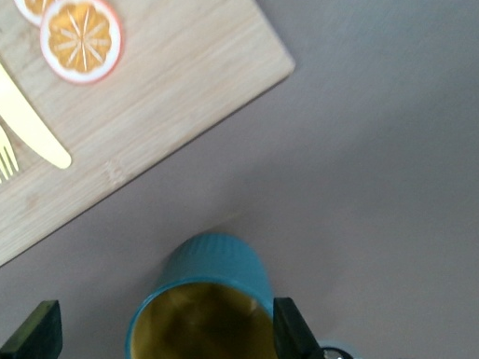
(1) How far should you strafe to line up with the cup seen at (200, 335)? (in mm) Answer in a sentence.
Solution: The horizontal offset in the image from the tool tip to the cup seen at (200, 335) is 18 mm right.
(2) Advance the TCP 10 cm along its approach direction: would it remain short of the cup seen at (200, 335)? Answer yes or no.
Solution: No.
